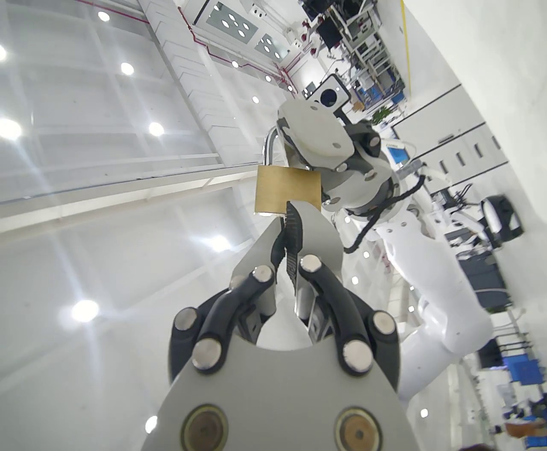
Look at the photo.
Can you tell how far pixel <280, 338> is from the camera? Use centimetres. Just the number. 353.4
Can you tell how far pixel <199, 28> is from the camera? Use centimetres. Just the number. 495.9
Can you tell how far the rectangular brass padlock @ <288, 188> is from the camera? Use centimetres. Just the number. 14.3
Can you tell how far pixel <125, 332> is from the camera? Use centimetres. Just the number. 214.2
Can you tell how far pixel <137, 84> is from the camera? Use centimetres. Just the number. 368.0
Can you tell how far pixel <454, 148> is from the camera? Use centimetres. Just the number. 161.8
